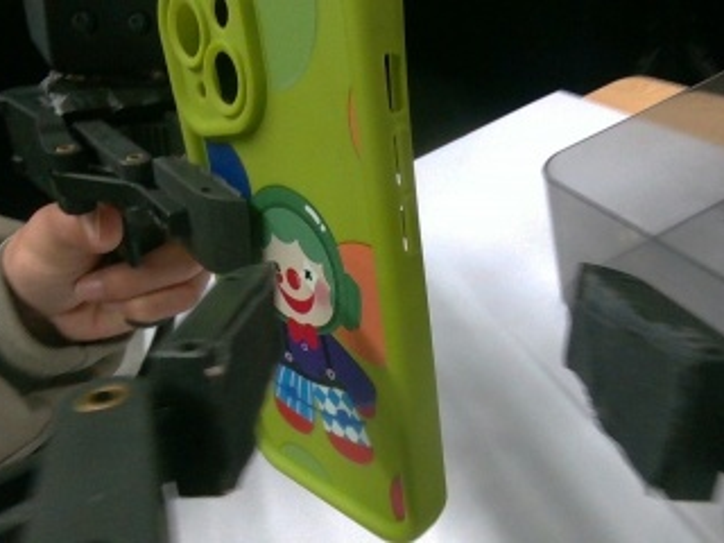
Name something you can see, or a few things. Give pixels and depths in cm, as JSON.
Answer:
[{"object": "box", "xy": [722, 193], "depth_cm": 33.8}]

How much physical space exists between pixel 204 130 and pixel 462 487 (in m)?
0.213

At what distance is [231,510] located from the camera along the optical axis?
0.288m

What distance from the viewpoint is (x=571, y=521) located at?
0.731ft

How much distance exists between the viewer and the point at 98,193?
0.496ft

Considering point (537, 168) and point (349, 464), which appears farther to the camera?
point (537, 168)

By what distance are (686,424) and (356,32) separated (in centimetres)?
8.1

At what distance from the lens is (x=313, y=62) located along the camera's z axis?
98 millimetres

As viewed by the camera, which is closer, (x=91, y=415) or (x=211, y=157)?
(x=91, y=415)

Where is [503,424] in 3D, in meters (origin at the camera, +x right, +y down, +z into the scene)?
(0.079, 0.085, 0.270)

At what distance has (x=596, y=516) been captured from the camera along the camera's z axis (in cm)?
22.0

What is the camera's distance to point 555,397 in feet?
0.892

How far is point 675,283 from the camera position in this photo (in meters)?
0.203

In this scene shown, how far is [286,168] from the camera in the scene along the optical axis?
115 millimetres

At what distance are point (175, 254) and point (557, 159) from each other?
8.17 inches

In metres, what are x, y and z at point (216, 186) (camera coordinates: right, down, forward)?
(-0.038, -0.022, 0.129)

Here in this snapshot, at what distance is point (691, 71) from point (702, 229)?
1258 millimetres

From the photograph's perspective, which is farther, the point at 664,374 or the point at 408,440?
the point at 408,440
